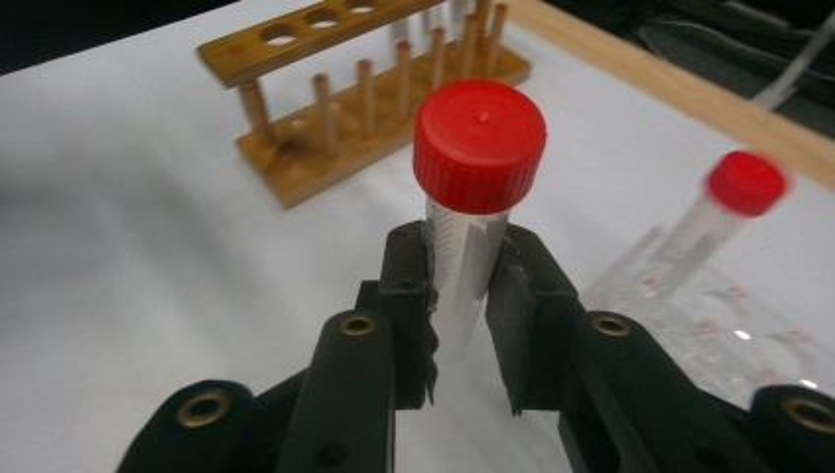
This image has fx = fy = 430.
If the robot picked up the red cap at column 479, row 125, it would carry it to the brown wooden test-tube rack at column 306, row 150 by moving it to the left in the frame.
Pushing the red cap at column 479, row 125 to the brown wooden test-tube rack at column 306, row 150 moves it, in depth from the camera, farther
